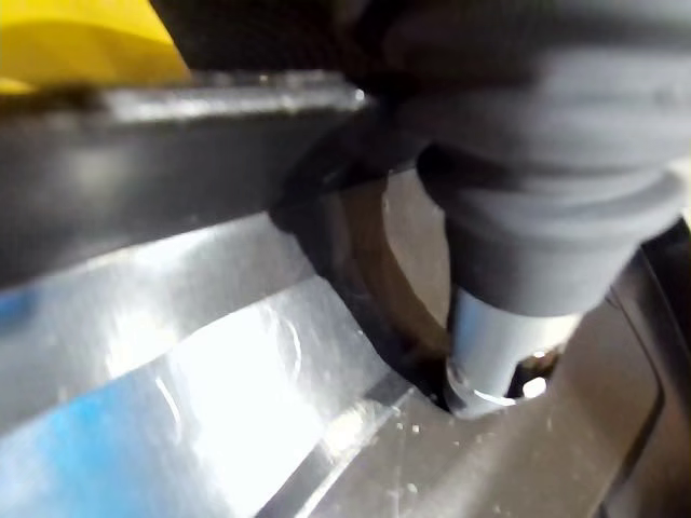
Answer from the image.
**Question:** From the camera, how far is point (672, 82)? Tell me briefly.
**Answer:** Seen from the camera, point (672, 82) lies at a depth of 91 mm.

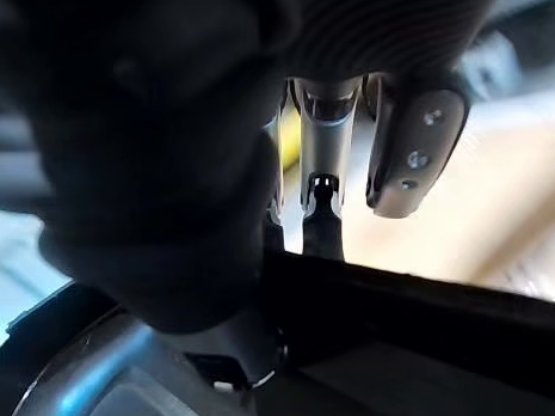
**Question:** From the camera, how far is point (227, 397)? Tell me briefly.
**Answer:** Seen from the camera, point (227, 397) lies at a depth of 110 mm.

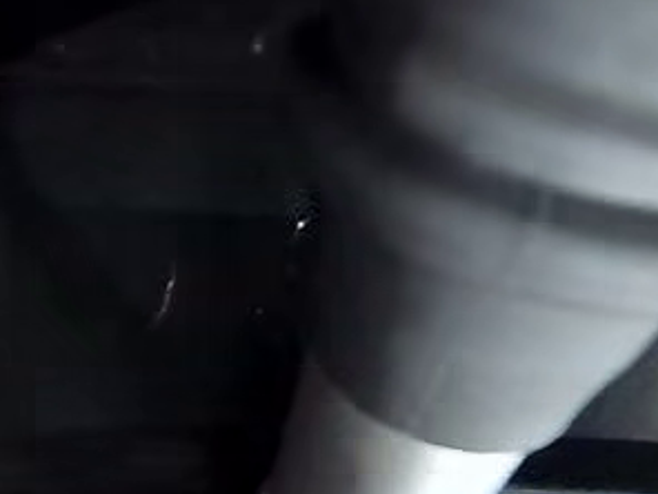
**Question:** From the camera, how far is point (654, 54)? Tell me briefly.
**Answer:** Seen from the camera, point (654, 54) lies at a depth of 73 mm.

